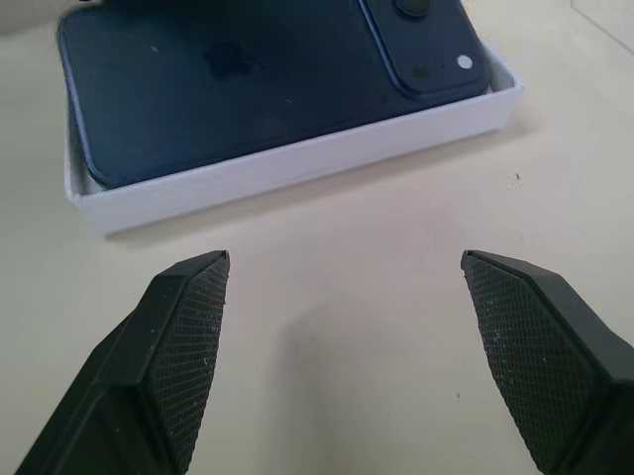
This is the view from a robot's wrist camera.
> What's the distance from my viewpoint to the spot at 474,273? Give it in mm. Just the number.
96
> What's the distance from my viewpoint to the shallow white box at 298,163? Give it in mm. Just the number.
153
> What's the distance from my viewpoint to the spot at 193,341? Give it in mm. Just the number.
74
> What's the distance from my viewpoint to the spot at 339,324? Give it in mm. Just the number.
129
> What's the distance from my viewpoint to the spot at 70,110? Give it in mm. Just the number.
151
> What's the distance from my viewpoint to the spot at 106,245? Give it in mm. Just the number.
149
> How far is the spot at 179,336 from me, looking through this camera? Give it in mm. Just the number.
67
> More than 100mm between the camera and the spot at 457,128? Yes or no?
yes
